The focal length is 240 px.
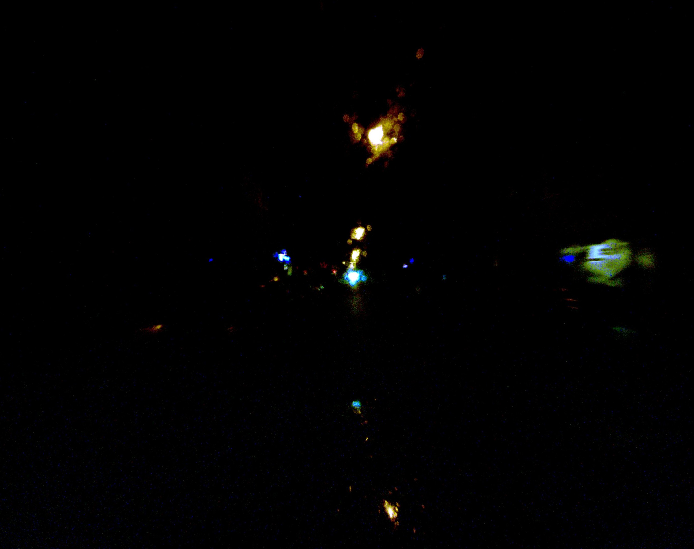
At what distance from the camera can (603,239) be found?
8904 mm

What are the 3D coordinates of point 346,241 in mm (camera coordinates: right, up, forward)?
(-357, 6171, 42045)

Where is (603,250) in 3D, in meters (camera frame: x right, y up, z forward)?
(11.38, 1.19, 10.85)

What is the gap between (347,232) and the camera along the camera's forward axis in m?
43.5

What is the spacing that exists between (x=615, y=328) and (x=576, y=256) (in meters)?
7.77

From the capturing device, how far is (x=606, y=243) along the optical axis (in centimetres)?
899

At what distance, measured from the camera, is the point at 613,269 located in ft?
28.5

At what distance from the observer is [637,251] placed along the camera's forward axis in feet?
27.5

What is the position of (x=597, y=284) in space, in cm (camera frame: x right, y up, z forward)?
(960, -29, 940)

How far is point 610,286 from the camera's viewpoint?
8.77 meters

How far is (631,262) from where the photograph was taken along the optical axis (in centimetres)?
812

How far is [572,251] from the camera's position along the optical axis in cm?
1087

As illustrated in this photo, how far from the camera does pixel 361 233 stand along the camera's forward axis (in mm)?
39628

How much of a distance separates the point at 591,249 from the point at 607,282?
9.19 ft
